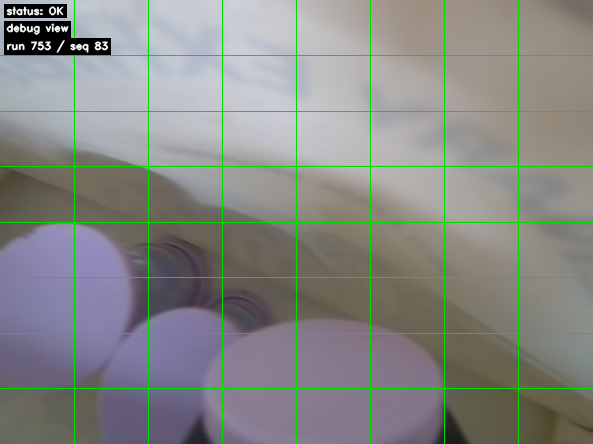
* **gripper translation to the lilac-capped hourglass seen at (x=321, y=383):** left 0.1 cm; up 2.8 cm; back 1.8 cm
